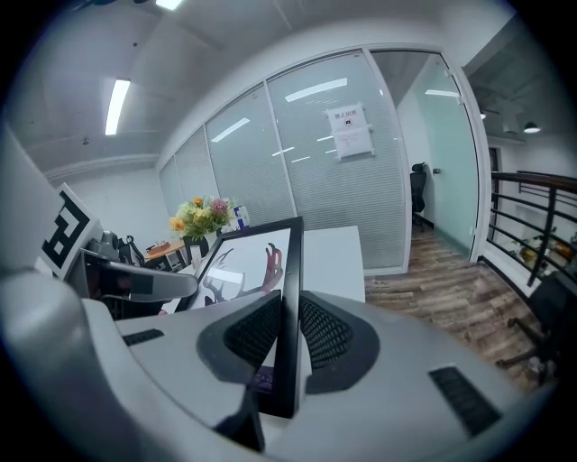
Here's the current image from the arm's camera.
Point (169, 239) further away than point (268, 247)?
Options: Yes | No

Yes

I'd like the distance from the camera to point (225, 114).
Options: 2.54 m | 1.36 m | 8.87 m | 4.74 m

1.36 m

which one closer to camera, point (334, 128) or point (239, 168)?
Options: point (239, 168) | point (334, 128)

point (334, 128)

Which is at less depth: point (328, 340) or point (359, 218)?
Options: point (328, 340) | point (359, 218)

point (328, 340)

